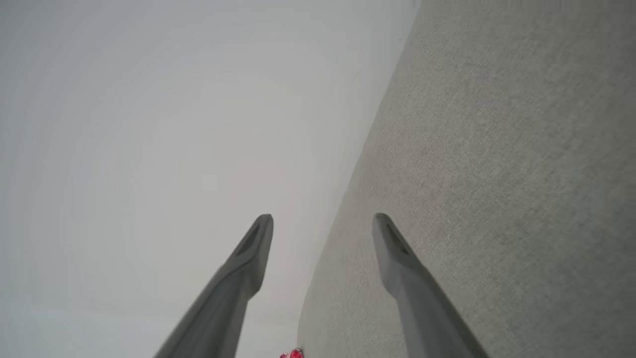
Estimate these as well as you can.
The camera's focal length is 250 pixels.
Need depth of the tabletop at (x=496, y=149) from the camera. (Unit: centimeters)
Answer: 16.0
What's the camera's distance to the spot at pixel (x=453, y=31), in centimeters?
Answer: 23.2
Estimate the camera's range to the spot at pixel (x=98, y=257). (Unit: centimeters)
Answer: 74.6
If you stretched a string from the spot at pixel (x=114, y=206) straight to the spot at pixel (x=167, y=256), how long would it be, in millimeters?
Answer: 213
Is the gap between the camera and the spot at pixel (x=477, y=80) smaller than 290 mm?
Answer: yep
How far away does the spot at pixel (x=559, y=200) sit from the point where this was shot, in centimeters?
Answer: 12.1
